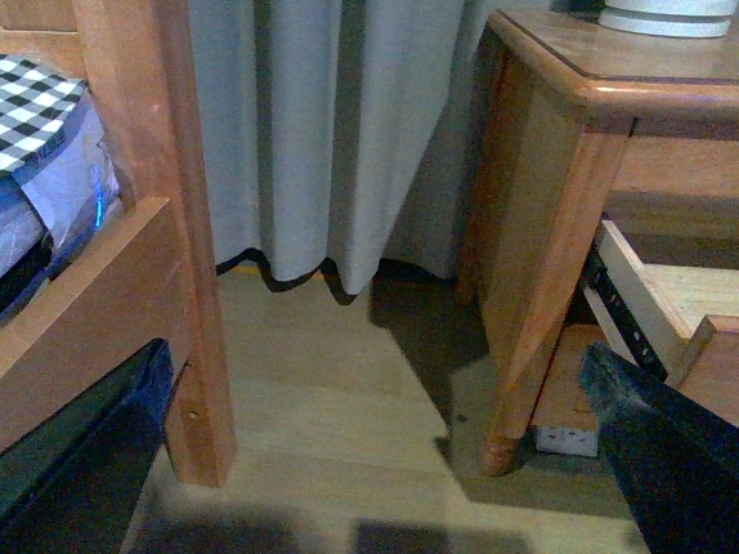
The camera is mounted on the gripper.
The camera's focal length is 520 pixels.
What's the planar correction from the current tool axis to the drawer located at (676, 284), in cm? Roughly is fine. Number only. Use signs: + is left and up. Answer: -28, -17
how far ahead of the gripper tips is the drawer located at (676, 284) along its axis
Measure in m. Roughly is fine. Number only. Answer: 0.28
